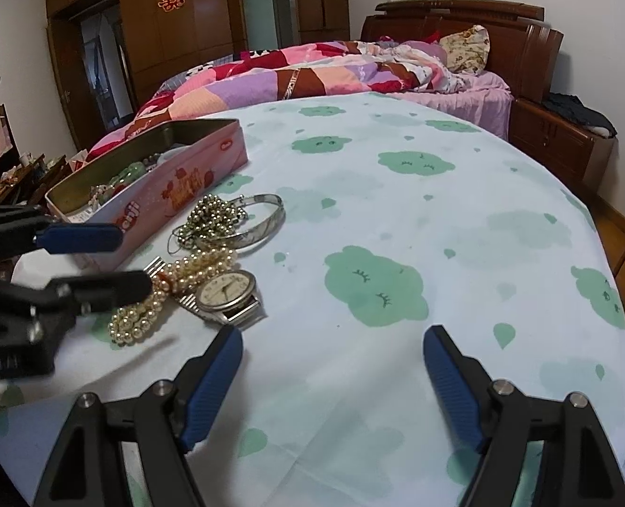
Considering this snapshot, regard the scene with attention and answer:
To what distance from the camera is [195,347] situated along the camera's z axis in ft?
0.429

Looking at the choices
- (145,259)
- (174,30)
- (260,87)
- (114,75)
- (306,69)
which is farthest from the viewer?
(114,75)

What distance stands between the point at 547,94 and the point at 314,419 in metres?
1.767

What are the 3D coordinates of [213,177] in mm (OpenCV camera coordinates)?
(-96, -72, 261)

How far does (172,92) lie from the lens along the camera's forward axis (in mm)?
1323

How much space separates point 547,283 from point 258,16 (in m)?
4.312

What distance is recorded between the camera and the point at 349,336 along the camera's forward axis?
127 mm

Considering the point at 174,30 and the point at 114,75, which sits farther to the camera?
the point at 114,75

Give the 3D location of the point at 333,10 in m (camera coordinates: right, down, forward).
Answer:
(0.194, -2.896, 2.534)

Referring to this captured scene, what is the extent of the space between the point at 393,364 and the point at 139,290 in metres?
0.120

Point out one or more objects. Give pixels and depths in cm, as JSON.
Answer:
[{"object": "patchwork quilt", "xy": [301, 73], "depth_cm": 94.6}]

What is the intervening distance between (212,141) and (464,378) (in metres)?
0.264

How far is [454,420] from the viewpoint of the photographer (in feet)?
0.238

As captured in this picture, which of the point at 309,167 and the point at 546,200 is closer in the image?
the point at 546,200

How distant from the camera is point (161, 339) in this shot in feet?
0.445

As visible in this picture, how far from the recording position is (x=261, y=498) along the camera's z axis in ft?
0.240

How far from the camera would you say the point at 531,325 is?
0.106 m

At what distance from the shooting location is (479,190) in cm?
19.9
